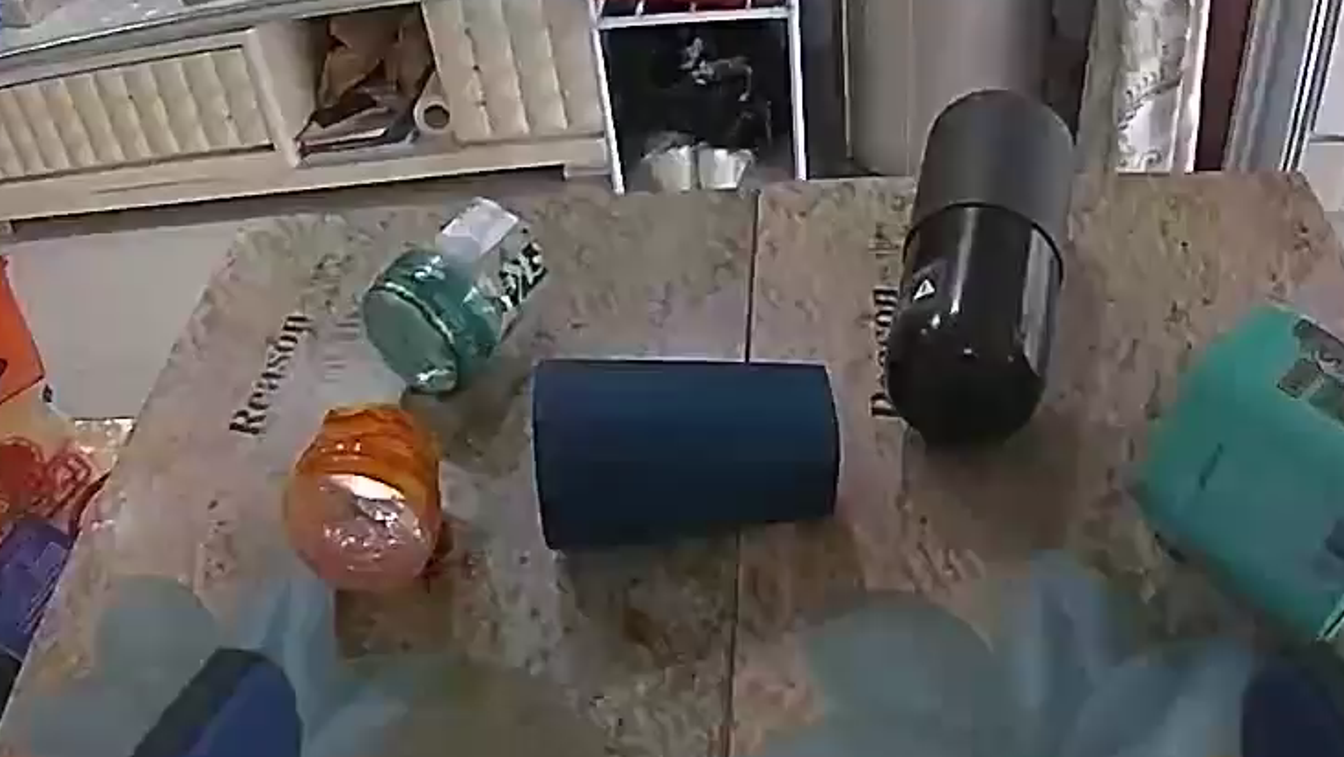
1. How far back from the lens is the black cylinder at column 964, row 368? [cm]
Around 45 cm.
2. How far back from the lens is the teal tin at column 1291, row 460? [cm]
Around 35 cm.
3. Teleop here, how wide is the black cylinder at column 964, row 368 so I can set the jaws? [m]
About 0.07 m.
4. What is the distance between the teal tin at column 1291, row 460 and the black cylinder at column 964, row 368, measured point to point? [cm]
It's about 14 cm.
